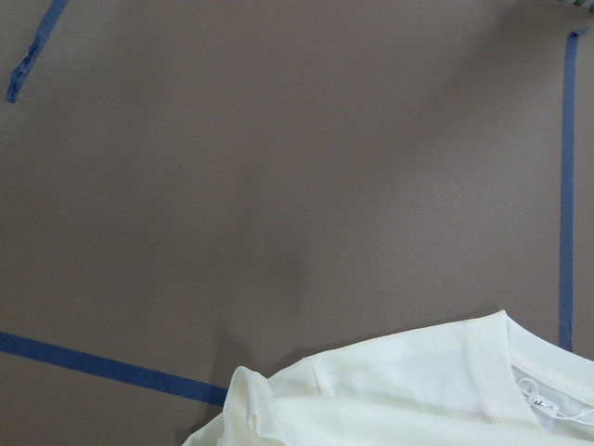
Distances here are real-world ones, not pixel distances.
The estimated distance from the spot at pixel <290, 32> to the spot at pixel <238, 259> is 0.18 metres.
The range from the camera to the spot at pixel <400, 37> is 0.35 metres.
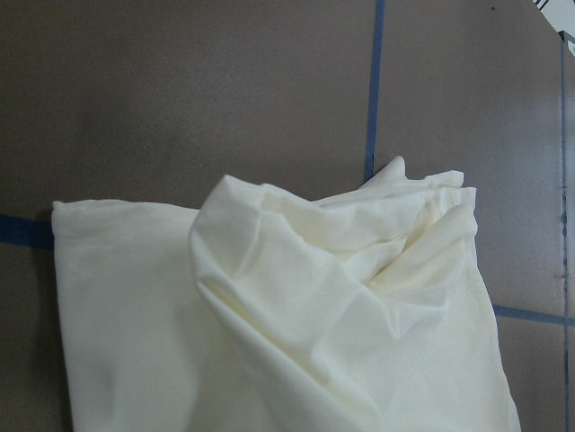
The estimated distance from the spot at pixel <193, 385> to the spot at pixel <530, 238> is 0.43 metres.
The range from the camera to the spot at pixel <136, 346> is 0.17 metres.
